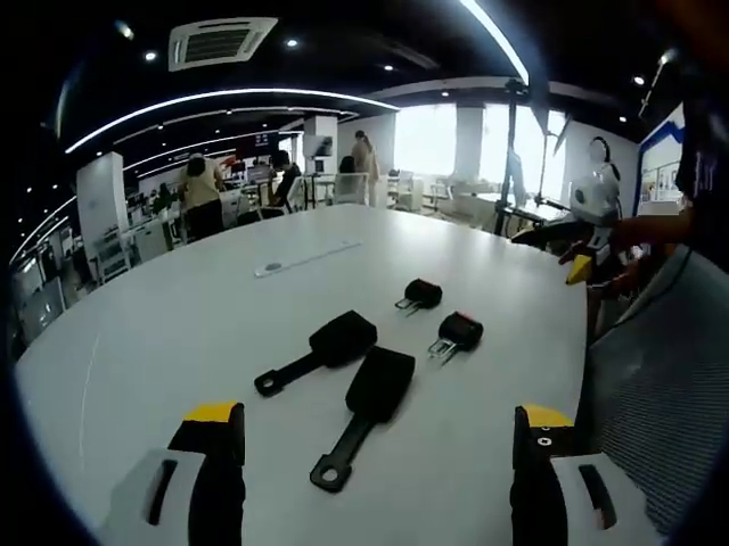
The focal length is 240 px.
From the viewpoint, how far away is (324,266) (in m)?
0.487

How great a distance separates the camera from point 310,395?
8.73 inches

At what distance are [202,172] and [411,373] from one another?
2.450 meters

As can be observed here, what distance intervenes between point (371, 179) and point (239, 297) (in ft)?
9.613

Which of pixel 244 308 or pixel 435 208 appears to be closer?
pixel 244 308

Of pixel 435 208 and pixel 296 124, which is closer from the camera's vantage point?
pixel 435 208

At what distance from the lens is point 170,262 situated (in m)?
0.530

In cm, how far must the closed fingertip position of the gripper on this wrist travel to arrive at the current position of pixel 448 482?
11.7

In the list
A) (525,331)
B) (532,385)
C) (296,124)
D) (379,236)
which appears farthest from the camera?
(296,124)

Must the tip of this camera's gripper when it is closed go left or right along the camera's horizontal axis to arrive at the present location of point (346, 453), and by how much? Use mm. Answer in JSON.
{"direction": "left", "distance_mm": 28}

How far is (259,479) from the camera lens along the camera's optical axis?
134 mm

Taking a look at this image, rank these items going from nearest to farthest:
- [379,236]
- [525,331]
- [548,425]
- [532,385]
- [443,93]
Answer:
[548,425] → [532,385] → [525,331] → [379,236] → [443,93]

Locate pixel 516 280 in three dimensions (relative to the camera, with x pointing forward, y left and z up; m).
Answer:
(0.447, -0.297, 0.020)

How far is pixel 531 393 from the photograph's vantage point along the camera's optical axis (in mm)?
214

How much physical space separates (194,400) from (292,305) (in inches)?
8.32

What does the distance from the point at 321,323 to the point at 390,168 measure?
15.036 feet

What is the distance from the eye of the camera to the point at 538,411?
82 mm

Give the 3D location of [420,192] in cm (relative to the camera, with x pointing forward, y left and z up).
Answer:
(344.4, -69.1, 149.6)

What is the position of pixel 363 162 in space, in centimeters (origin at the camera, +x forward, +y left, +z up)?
(279.5, 15.5, 165.4)

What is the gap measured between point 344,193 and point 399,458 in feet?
9.131

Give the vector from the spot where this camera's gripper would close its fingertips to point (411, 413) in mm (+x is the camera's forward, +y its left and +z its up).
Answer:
(92, -31, -60)

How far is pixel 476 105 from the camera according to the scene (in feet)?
9.042

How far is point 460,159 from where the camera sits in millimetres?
3244

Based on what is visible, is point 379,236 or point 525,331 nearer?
point 525,331

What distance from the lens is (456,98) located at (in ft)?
9.554

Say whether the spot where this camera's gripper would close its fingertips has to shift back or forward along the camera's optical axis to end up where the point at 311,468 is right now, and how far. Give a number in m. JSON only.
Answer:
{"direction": "forward", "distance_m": 0.038}

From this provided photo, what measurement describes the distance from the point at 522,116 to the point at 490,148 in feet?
2.833
